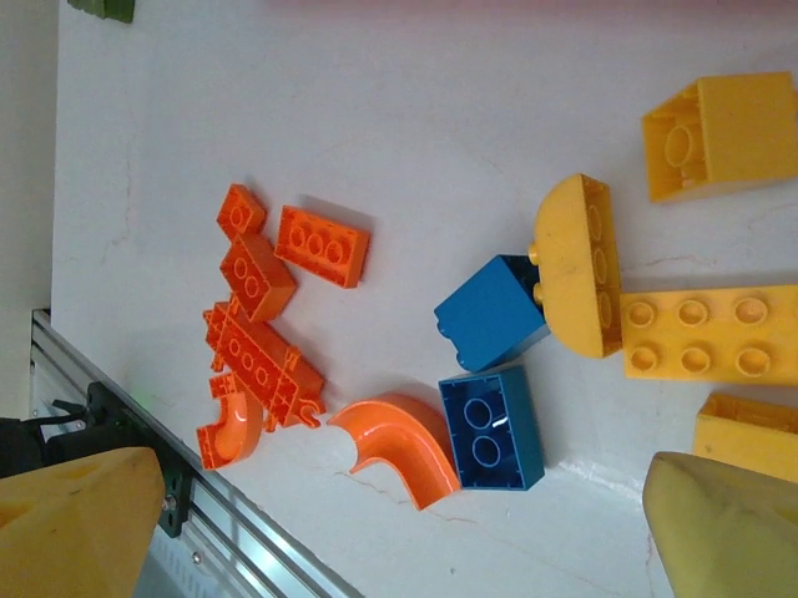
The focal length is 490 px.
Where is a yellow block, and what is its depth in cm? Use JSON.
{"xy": [721, 137], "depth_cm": 14.2}
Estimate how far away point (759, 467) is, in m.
0.138
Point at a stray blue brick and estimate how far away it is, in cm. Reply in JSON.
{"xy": [494, 436], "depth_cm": 20.4}
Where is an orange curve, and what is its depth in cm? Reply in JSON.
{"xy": [397, 430], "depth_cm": 24.9}
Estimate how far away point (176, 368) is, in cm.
41.1
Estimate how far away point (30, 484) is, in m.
0.075
